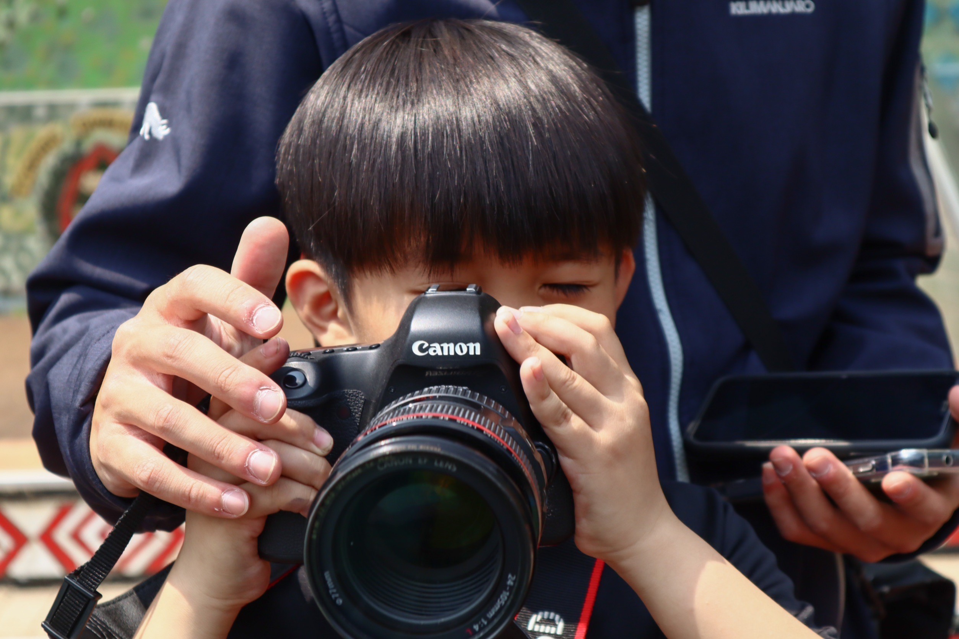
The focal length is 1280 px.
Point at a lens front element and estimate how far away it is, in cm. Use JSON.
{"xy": [421, 547], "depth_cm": 46.9}
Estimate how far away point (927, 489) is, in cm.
60.1
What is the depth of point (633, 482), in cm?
49.3
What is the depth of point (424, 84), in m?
0.561
